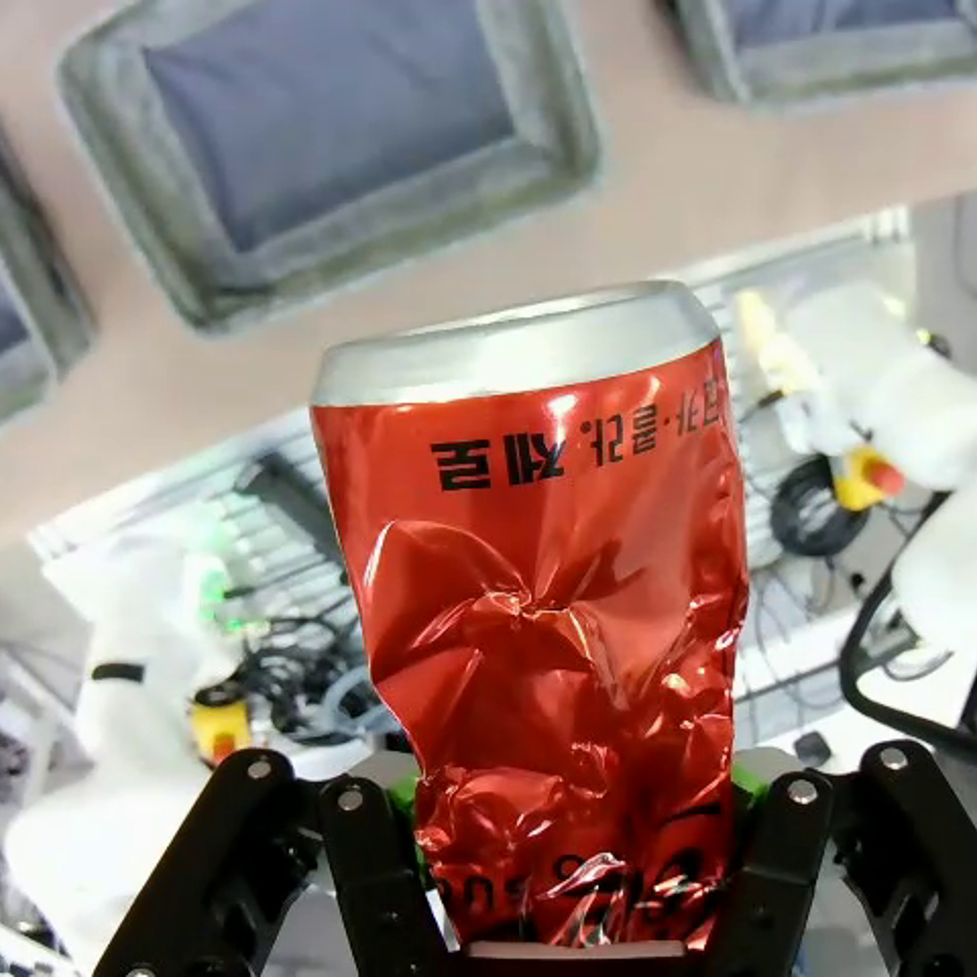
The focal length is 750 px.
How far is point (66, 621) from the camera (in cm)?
178.1
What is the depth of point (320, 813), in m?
0.10
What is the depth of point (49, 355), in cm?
40.2
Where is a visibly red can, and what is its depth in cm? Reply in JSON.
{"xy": [532, 463], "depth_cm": 8.6}
